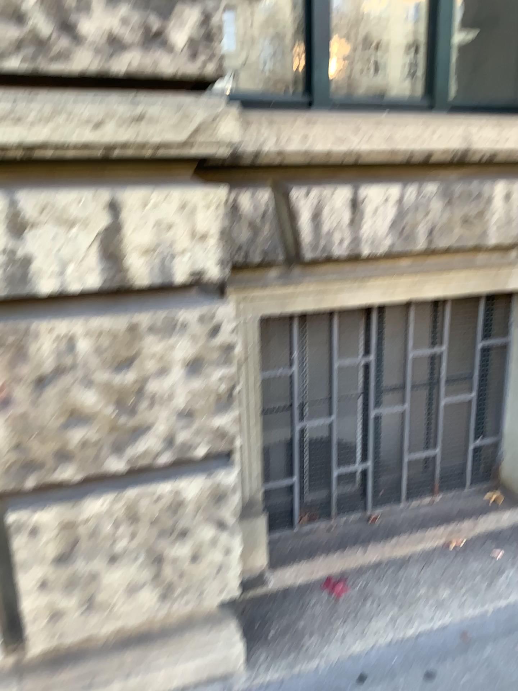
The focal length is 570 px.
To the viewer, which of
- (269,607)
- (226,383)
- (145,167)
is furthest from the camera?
(269,607)

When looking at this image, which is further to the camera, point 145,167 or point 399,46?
point 399,46

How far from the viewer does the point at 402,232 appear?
2.08 m

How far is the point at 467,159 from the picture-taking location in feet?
6.97

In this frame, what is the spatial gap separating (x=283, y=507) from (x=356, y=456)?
0.39 metres

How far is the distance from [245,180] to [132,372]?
2.37 ft

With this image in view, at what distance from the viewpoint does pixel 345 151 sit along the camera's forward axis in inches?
74.7

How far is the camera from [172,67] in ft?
4.58

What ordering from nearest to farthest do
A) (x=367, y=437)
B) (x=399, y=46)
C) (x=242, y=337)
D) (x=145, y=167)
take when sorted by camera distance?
(x=145, y=167) < (x=242, y=337) < (x=367, y=437) < (x=399, y=46)

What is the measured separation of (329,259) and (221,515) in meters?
0.95

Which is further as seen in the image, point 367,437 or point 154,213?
point 367,437

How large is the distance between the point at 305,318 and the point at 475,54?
200 centimetres

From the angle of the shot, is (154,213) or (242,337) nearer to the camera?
(154,213)

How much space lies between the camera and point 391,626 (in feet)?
6.79

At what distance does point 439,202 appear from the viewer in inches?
82.4

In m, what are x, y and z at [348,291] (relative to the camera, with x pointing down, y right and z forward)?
(-0.17, 0.33, 2.12)

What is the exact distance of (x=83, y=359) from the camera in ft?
4.85

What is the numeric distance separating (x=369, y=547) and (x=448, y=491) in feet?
1.89

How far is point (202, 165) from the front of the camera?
1.70 meters

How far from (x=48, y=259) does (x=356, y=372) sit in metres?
1.39

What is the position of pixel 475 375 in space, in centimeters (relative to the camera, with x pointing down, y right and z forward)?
(17, 99, 261)

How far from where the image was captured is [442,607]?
85.0 inches

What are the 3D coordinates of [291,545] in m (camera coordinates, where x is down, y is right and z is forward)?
(0.86, 0.14, 2.39)
